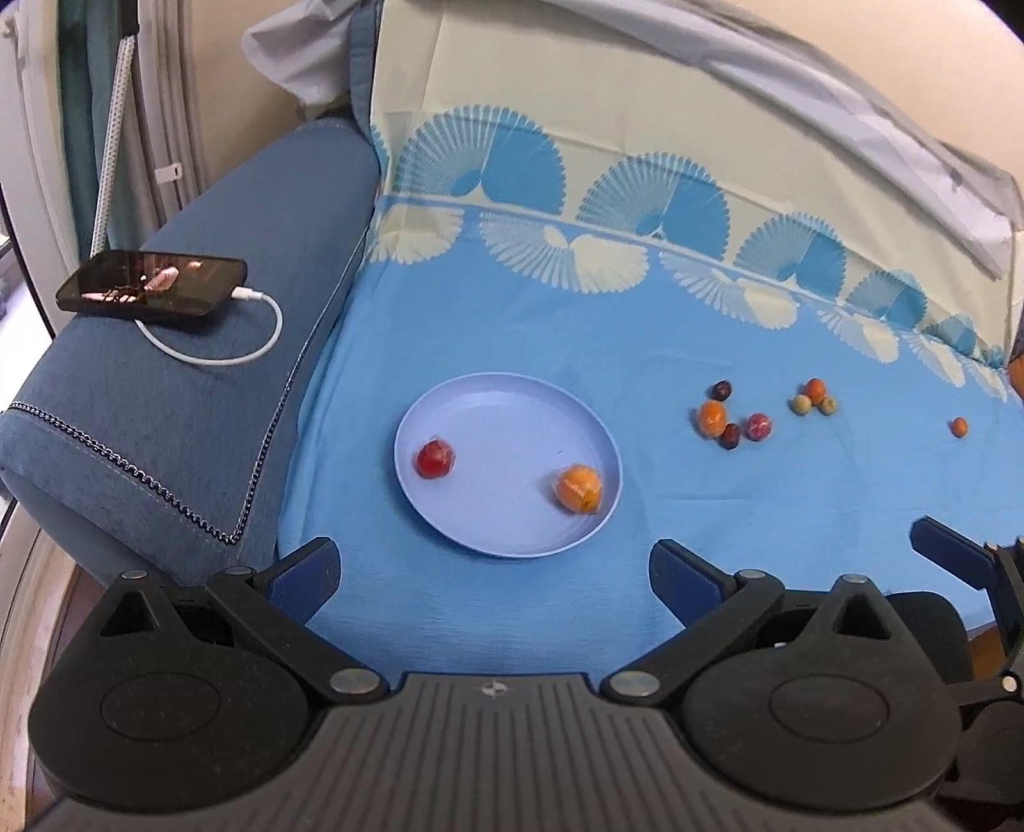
**Question:** To drag a cursor across this photo from the phone at (153, 284) to the red fruit at (434, 459), which way would you move the mouse, left or right?
**Answer:** Right.

**Question:** If the true camera distance of the phone at (153, 284) were mistakenly recorded as the distance of the red fruit at (434, 459), would the recorded value for the red fruit at (434, 459) be too high or too low?
**Answer:** Too low.

**Question:** Comparing closeness to the camera, which of these claims is a mistake: the backrest at (639, 128) is nearer or the red fruit at (434, 459) is nearer?
**Answer:** The backrest is nearer.

**Question:** In OpenGL-style texture coordinates with v = 0 at the bottom of the image, which has the smaller v, the backrest at (639, 128) or the blue sofa armrest at (211, 333)?
**Answer:** The blue sofa armrest.

**Question:** To keep a napkin apart from the phone at (153, 284), which side of the photo, left or right, should it be placed on?
**Answer:** Right.

**Question:** If y counts upward from the bottom of the image, does max(y of the phone at (153, 284), y of the red fruit at (434, 459)) equal the y of the phone at (153, 284)?
**Answer:** Yes.

